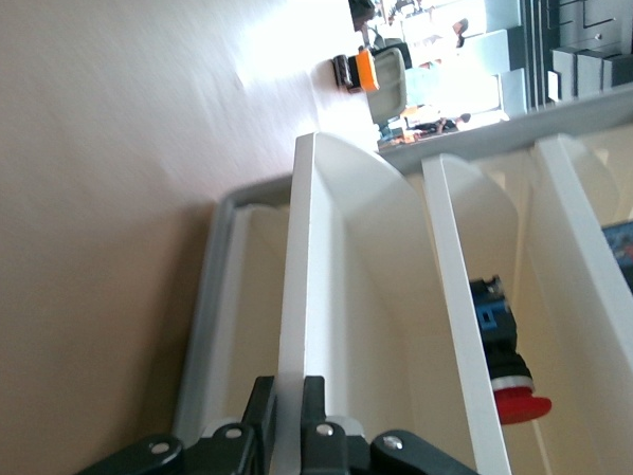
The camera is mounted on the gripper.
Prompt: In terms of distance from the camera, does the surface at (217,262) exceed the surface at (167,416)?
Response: Yes.

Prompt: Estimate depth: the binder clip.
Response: I don't see the binder clip anywhere in the frame.

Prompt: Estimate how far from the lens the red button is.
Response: The depth at the red button is 21.4 centimeters.

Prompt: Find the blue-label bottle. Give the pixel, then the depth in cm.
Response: I can't spot any blue-label bottle.

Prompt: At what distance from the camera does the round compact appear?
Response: There isn't a round compact in this view.

